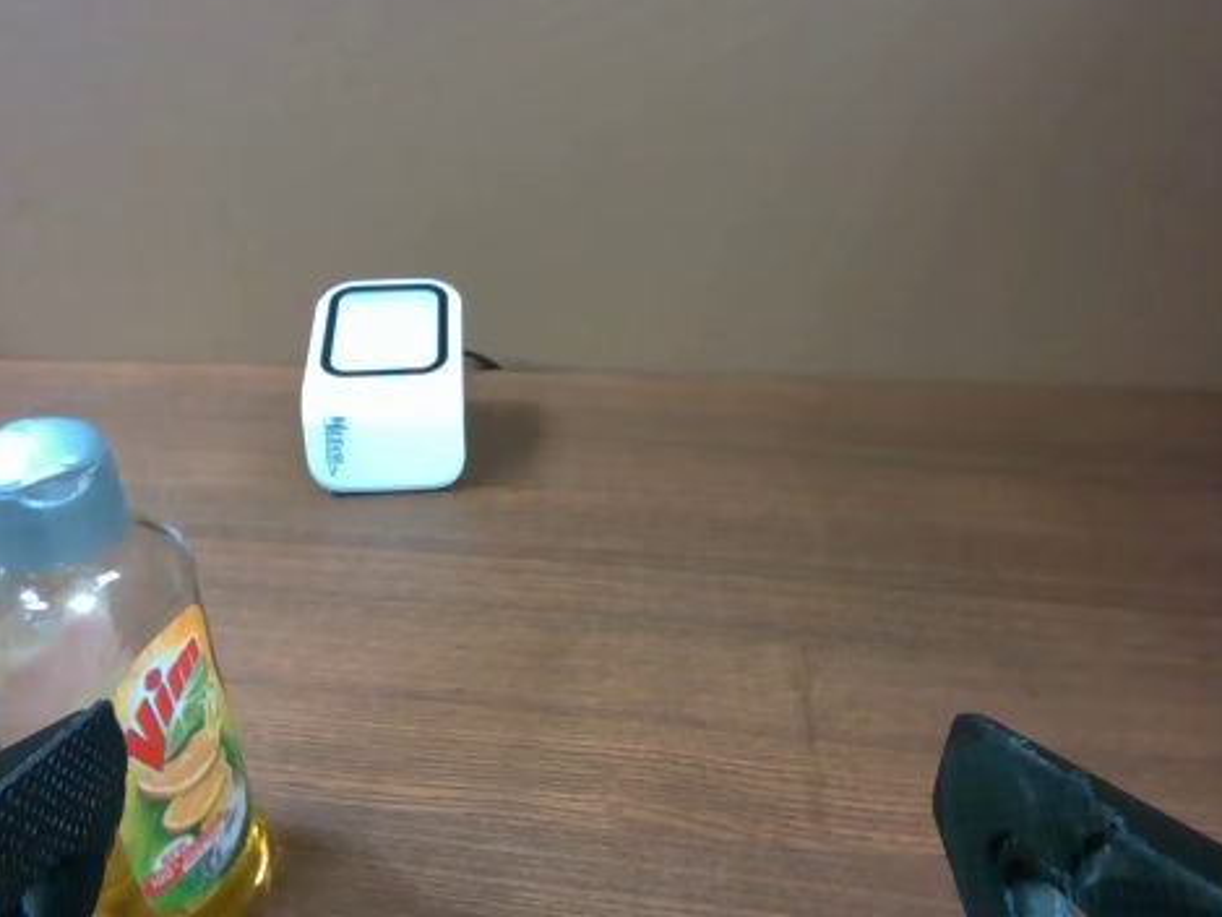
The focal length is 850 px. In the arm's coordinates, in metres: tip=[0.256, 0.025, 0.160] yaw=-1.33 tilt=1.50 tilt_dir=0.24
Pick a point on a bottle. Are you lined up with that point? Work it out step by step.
Bottle: pixel (84, 629)
Where the gripper would land, going straight down: below the picture
Gap right in the picture: about -0.106 m
Gap up in the picture: about 0.084 m
Picture right, in the arm's axes = (cos(yaw), sin(yaw)) = (cos(-1.33), sin(-1.33)) = (0.238, -0.971)
Picture up, in the arm's axes = (-sin(yaw), cos(yaw)) = (0.971, 0.238)
Move = gap right * picture right + gap up * picture up = -0.106 * (0.238, -0.971) + 0.084 * (0.971, 0.238) = (0.056, 0.123) m
Goal = tip + move = (0.256, 0.025) + (0.056, 0.123) = (0.312, 0.148) m
Distance to move = sqrt(0.056^2 + 0.123^2) = 0.135 m
Lined up (within 0.02 m)? 0.135 >= 0.02, so no
